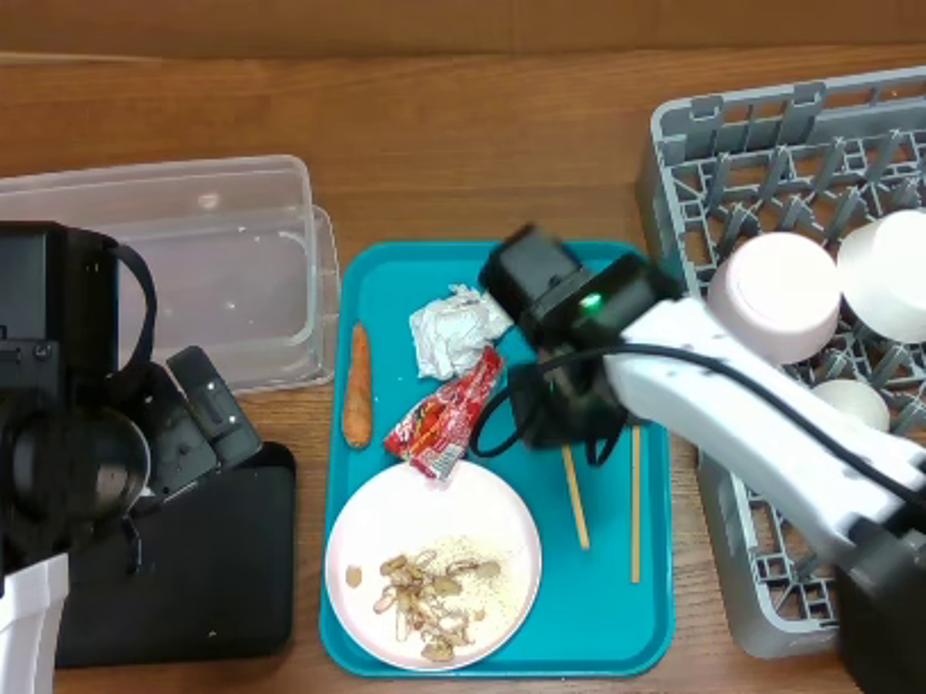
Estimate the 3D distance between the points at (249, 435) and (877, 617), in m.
0.328
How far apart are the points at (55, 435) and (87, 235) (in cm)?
10.7
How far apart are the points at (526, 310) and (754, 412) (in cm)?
20.7
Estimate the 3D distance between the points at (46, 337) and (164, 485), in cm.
13.8
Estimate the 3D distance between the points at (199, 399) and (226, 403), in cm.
1.4
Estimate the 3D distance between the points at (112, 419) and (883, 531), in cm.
35.4
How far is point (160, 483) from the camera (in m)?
0.530
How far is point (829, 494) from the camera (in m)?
0.484
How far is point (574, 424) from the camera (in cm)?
75.5
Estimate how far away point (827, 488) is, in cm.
48.7
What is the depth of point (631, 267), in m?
0.608
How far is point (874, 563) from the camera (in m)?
0.453
